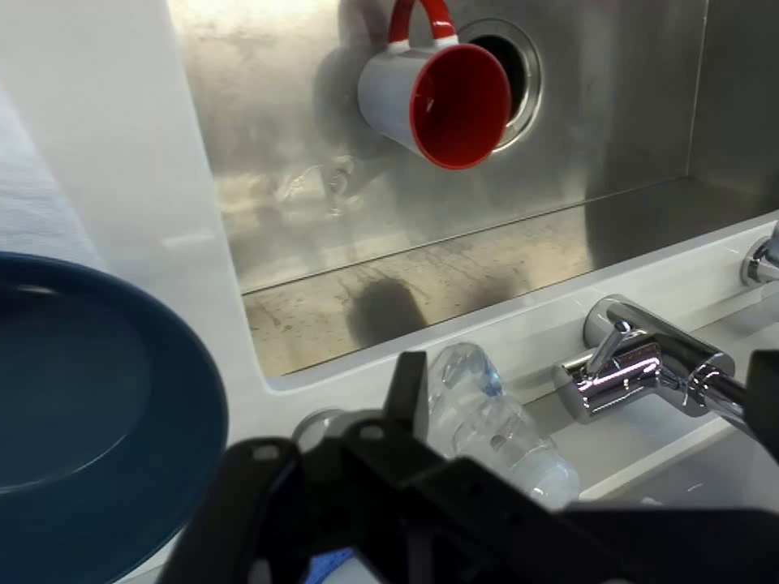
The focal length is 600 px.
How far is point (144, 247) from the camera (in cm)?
29.6
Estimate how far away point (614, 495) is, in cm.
40.8
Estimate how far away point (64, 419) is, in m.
0.297
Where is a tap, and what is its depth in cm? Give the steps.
Pixel: (648, 359)
Opposite edges: (572, 357), (733, 365)
Size in the image = √((733 - 572)² + (365 - 357)²) = 161 px
Physical size ≈ 11.4 cm
Distance from the camera = focal length × physical size / size in the image = 600 × 11.4 / 161 = 42.5 cm
